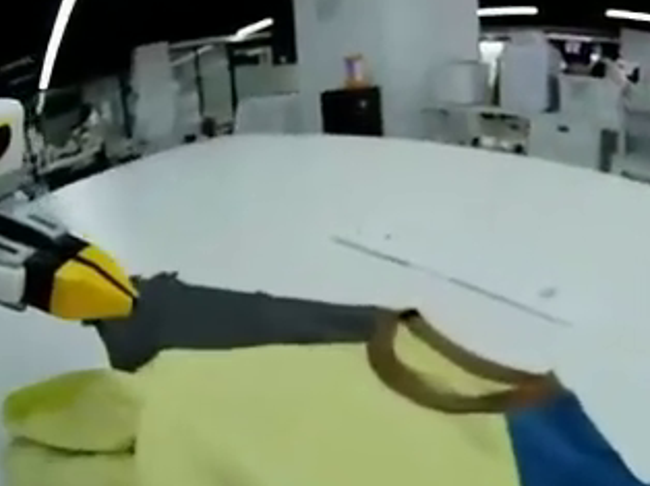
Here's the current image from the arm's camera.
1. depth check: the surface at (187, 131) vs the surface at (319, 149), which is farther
The surface at (187, 131)
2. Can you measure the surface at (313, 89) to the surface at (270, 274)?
307.1 cm
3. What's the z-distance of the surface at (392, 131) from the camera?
277.2 cm
